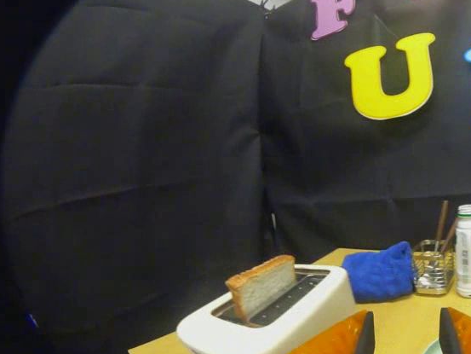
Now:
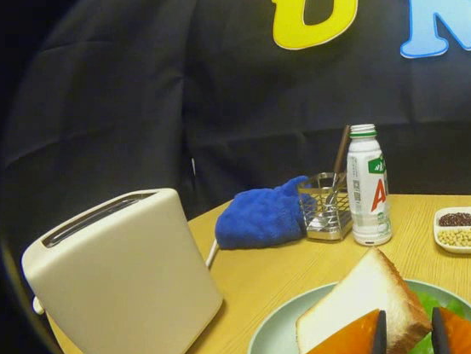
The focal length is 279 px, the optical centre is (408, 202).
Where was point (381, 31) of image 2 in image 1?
[454, 100]
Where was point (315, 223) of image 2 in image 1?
[423, 282]
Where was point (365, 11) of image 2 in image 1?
[439, 81]
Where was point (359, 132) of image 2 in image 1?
[466, 213]
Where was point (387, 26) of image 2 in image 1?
[458, 96]
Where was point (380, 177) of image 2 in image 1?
out of view
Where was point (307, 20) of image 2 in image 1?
[385, 89]
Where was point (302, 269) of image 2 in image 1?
[423, 319]
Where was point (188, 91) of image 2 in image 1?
[266, 149]
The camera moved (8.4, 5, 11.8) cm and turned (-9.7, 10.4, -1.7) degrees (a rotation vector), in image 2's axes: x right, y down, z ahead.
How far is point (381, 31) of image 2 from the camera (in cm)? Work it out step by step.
Same point in image 1: (454, 100)
Lens distortion: too large to triangulate
Depth ~ 55.8 cm
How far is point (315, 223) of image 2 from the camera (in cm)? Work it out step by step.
Same point in image 1: (423, 282)
Lens distortion: too large to triangulate
Depth ~ 45.2 cm
